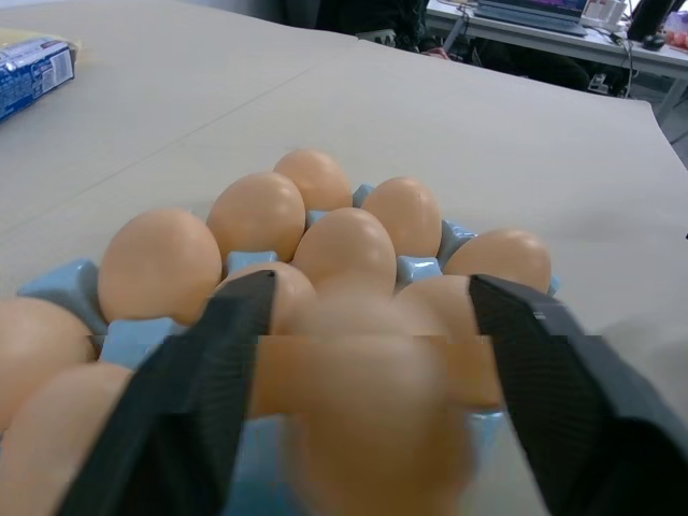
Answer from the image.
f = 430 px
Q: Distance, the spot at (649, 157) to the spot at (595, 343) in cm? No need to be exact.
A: 44
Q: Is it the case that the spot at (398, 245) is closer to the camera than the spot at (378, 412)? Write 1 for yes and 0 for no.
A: 0
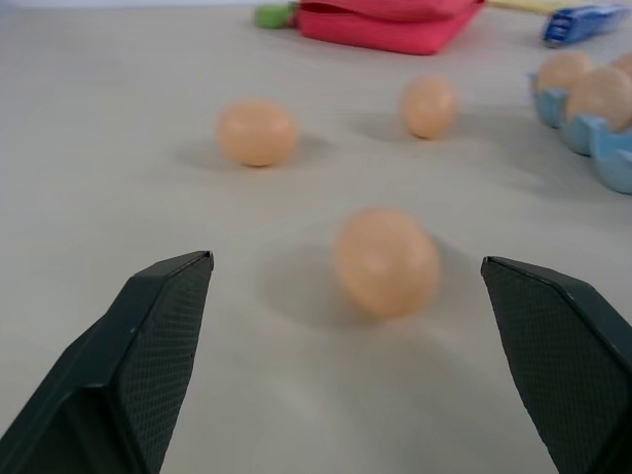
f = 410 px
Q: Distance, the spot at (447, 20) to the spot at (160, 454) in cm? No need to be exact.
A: 46
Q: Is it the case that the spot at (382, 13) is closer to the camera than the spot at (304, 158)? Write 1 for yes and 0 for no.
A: 0
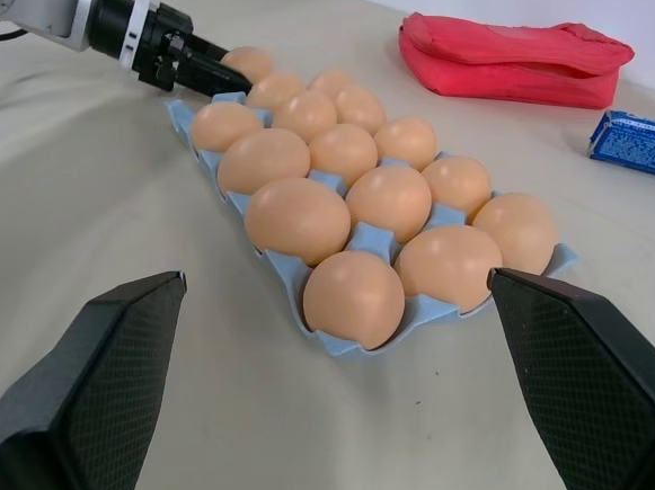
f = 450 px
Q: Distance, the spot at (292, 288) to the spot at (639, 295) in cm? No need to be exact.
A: 20
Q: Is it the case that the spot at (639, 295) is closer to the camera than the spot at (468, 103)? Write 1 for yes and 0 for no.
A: 1
